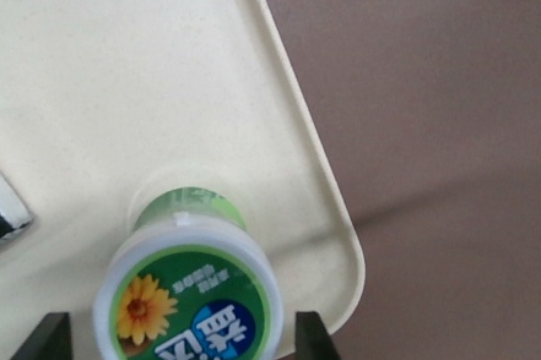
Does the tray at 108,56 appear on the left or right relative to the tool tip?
Left.
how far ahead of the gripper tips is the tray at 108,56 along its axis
0.062 meters.
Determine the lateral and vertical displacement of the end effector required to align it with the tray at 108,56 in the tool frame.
Left 0.037 meters, then up 0.092 meters.
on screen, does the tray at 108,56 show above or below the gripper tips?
Above.
